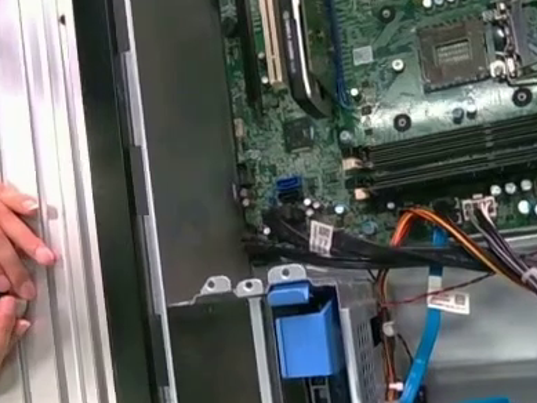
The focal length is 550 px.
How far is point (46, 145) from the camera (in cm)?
47.7
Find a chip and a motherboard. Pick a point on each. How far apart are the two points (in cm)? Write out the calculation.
Chip: at (454, 60), depth ≈ 35.3 cm
Motherboard: at (412, 66), depth ≈ 36.2 cm
Difference in the image plane ≈ 2.6 cm
Depth difference = 36.2 - 35.3 = 0.9 cm
Straight-line distance = √(difference in the image plane² + depth difference²) = √(2.6² + 0.9²) = 2.8 cm
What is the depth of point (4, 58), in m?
0.492
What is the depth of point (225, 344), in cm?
34.8
